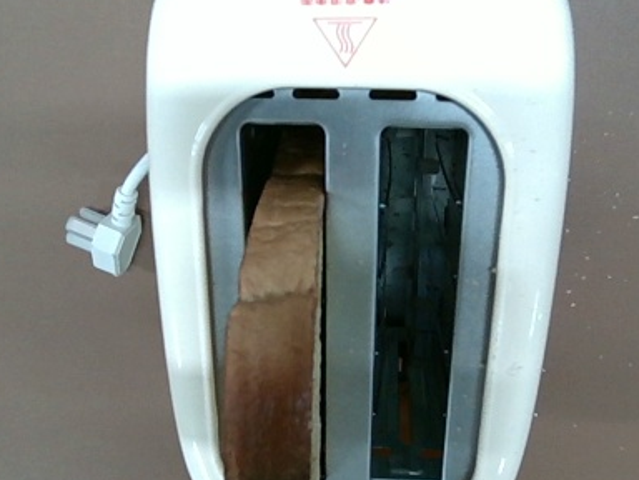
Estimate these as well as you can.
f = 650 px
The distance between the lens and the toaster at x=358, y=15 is 17.2 centimetres.
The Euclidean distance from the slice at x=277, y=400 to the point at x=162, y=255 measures 8.8 centimetres.
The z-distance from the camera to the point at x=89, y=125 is 35.7 centimetres.
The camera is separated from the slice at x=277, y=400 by 13.3 centimetres.
